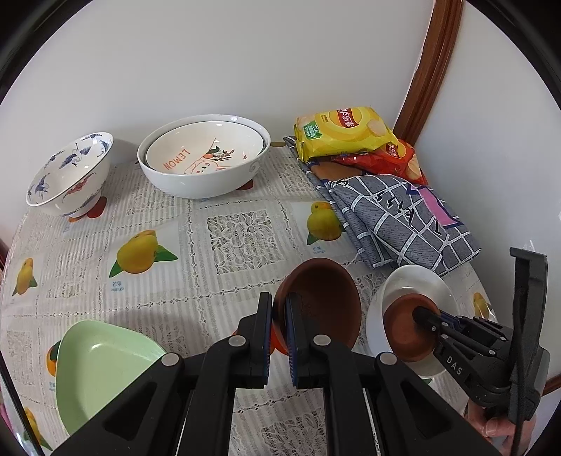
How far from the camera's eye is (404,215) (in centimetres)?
29.4

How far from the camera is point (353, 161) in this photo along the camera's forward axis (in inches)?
14.72

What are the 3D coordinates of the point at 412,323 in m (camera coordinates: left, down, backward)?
(-0.145, 0.084, -0.186)

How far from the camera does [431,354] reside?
162 mm

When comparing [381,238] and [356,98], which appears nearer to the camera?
[381,238]

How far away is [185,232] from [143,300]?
0.10 m

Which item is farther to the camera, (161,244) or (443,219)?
(443,219)

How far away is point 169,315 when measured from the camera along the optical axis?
0.19 metres

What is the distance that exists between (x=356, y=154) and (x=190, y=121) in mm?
313

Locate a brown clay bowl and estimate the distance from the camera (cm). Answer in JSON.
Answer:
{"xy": [323, 302], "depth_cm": 14.8}

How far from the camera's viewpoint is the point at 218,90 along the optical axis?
307 millimetres

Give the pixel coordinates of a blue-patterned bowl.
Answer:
[67, 172]

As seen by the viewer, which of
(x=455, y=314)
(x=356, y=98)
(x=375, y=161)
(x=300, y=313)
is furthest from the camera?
(x=356, y=98)

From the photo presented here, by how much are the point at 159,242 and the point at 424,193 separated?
0.43 meters

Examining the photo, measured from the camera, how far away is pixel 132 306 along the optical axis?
0.19 m

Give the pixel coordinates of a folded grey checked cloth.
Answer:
[396,218]

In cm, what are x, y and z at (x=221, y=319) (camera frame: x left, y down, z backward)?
(5.6, 7.4, -20.1)

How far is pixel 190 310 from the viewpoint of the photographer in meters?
0.20

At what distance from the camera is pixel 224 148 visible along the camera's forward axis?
345 mm

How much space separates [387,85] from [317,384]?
60.8 centimetres
